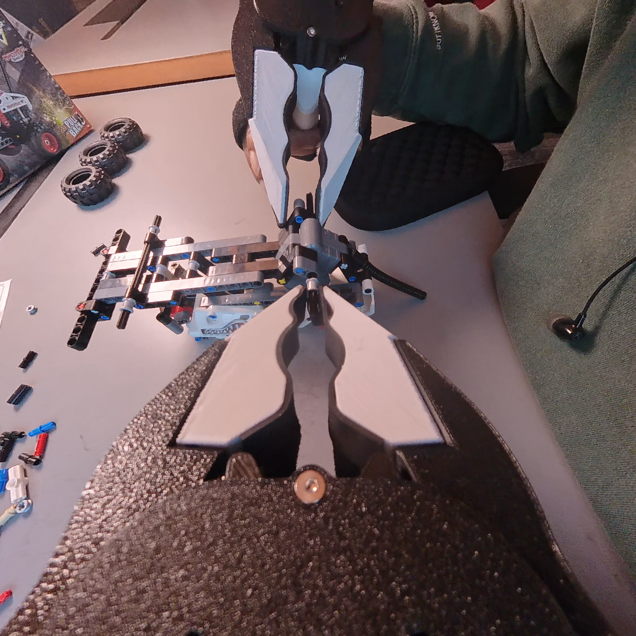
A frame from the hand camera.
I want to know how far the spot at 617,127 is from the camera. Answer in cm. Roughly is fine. 14 centimetres
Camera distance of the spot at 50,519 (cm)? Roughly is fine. 18 centimetres
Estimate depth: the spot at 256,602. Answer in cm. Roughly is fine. 4 centimetres
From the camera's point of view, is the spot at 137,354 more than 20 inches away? no
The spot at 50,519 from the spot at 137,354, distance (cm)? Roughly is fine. 12 centimetres
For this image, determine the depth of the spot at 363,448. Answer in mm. 70 millimetres
